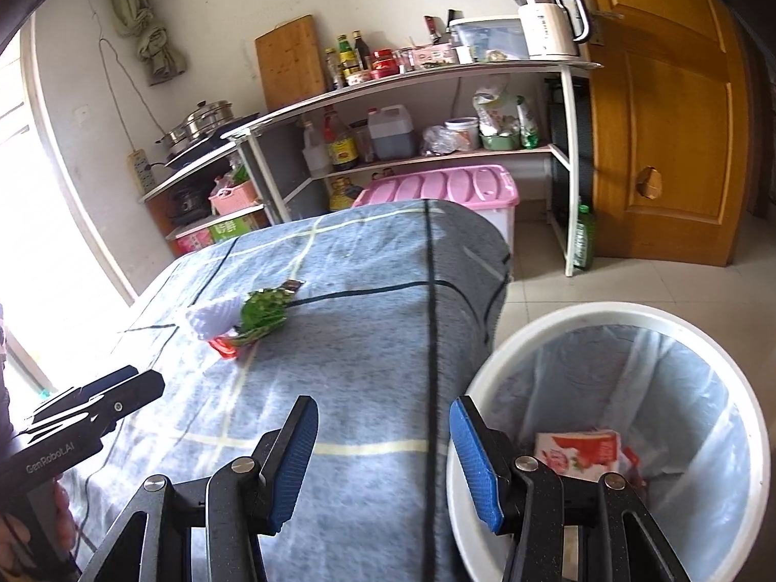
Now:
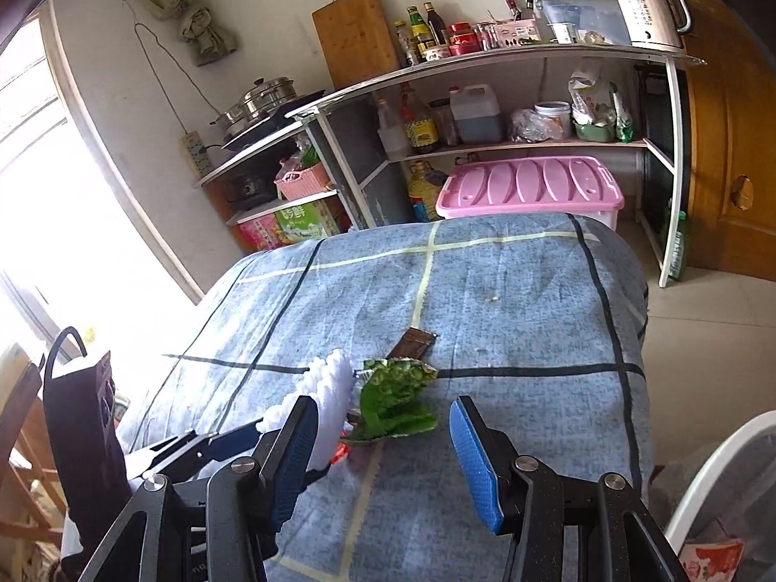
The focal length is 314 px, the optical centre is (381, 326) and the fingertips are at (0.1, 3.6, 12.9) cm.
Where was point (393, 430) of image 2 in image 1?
[260, 329]
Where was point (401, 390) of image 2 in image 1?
[269, 306]
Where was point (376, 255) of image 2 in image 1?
[275, 241]
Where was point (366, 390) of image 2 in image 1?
[245, 307]
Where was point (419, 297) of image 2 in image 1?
[297, 262]
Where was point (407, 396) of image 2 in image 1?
[273, 310]
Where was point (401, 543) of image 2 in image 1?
[262, 402]
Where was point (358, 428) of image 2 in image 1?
[239, 330]
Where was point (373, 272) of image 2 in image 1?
[271, 252]
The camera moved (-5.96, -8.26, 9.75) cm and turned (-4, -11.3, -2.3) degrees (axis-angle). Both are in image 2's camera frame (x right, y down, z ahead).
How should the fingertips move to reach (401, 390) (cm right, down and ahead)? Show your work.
Match in image 1: (269, 306)
Lens distortion: small
Corrected for the turn = (269, 306) rotated by (4, 11.3, 2.3) degrees = (336, 282)
Parallax in y = 282 - 390 = -108 px
Pixels from centre = 282 - 326 = -44 px
Depth = (focal length × move down - pixels from centre × move ahead) / parallax = (314 × (-8.26) - (-44) × 9.75) / (-108) = (-2593.64 - (-429)) / (-108) = -2164.64 / (-108) = 20.0 cm
Right of the camera = (x - centre x) × depth / focal length = (401 - 381) × 20.0 / 314 = 1.3 cm
Down from the camera = (y - centre y) × depth / focal length = (390 - 326) × 20.0 / 314 = 4.1 cm
From the fingertips = (right, down, depth) - fingertips = (1.3, 4.1, 20.0) - (0.1, 3.6, 12.9) = (1.2, 0.5, 7.1) cm
Between the fingers? no
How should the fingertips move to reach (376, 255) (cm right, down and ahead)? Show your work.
Match in image 1: (275, 241)
Lens distortion: too large to triangulate
Depth ≈ 35.7 cm
Right of the camera ≈ -0.6 cm
Down from the camera ≈ -8.3 cm
From the fingertips = (right, down, depth) - fingertips = (-0.6, -8.3, 35.7) - (0.1, 3.6, 12.9) = (-0.7, -11.9, 22.8) cm
Between the fingers? no
